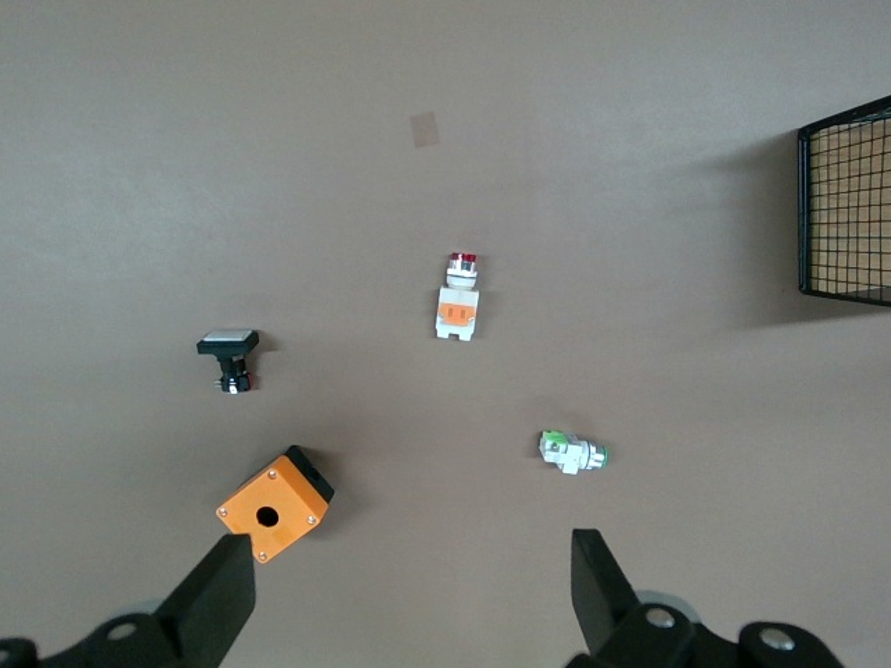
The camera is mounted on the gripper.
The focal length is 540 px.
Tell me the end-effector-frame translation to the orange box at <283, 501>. left: 149mm, then down: 122mm, then forward: 339mm
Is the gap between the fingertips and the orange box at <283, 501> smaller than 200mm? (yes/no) no
